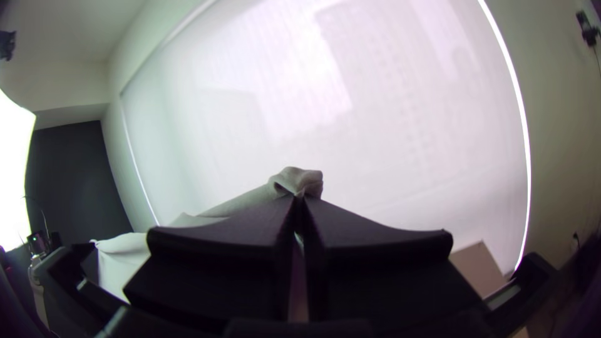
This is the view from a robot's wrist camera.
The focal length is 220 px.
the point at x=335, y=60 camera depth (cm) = 61.0
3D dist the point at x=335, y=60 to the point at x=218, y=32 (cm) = 47.9
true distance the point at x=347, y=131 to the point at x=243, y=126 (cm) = 35.6
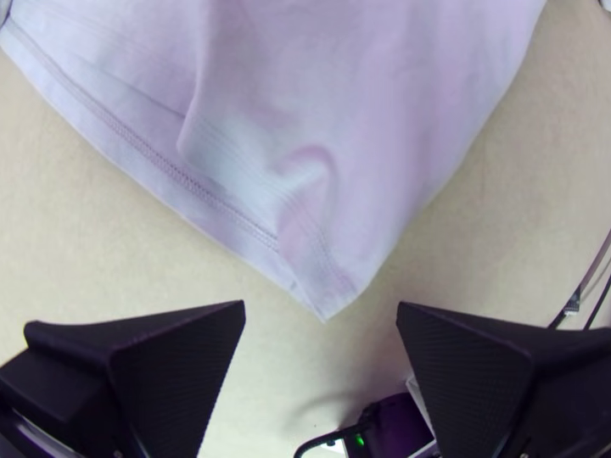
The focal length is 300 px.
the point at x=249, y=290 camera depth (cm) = 14.2
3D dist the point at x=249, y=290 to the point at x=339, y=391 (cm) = 9.6
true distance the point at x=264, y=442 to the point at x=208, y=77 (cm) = 24.1
